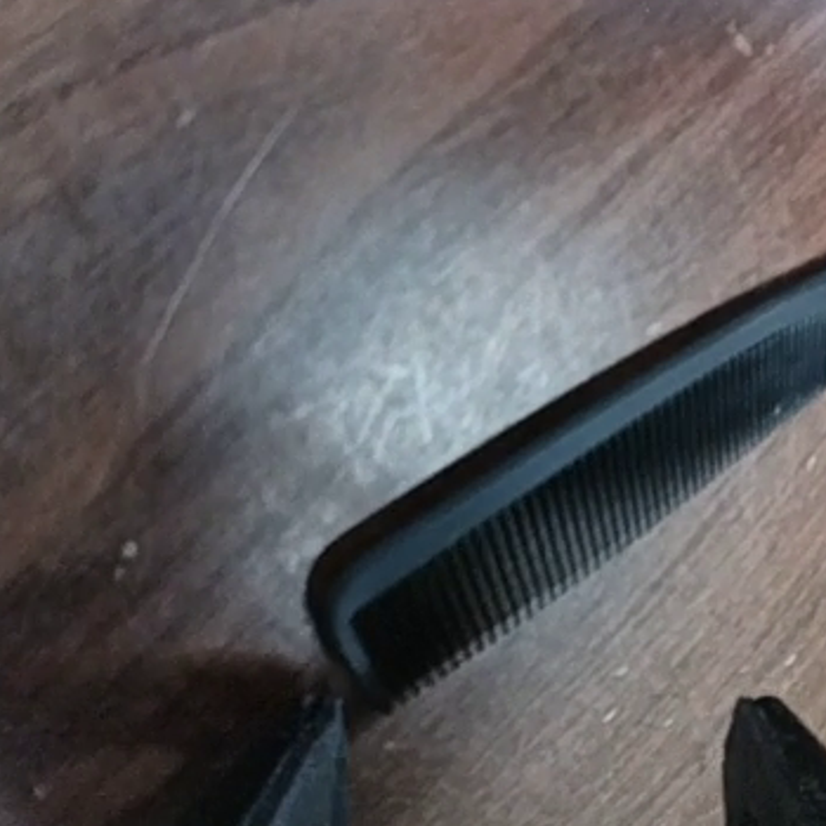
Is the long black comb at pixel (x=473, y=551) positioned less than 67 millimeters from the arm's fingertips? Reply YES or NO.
YES
